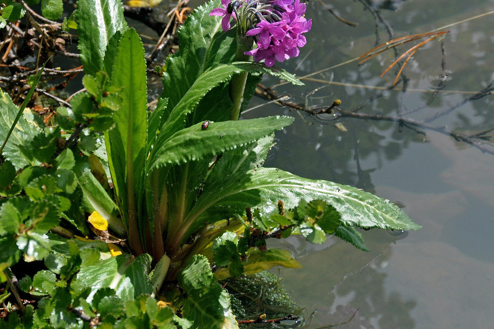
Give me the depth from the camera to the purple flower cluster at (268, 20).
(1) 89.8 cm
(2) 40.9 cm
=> (2) 40.9 cm
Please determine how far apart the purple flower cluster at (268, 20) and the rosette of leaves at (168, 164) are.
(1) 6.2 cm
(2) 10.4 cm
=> (2) 10.4 cm
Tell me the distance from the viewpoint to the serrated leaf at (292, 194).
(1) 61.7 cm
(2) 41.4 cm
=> (2) 41.4 cm
